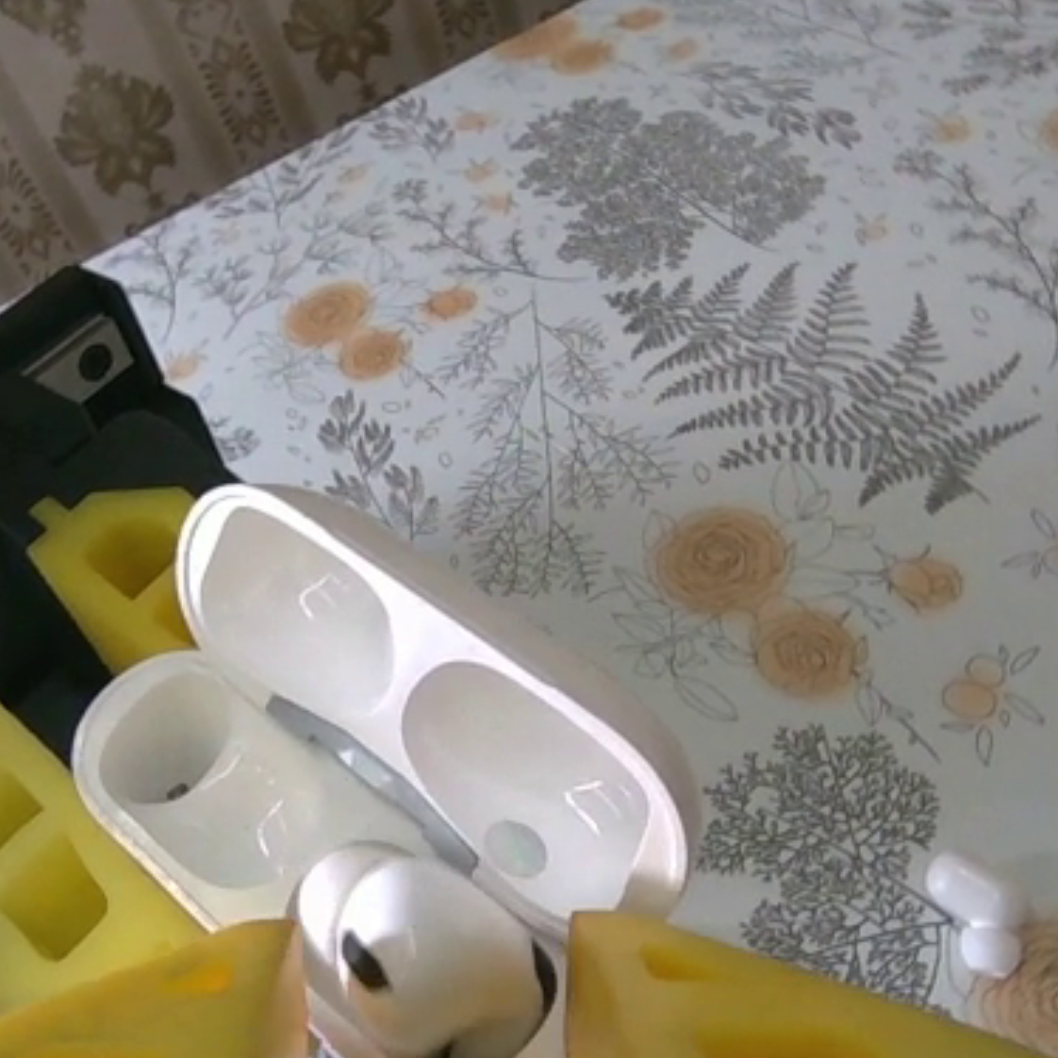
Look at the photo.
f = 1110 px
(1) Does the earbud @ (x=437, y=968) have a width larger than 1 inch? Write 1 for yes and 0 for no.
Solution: 0
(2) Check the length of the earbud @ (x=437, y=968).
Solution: 0.9 inches
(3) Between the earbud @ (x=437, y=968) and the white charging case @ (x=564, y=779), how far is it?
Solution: 0.8 inches
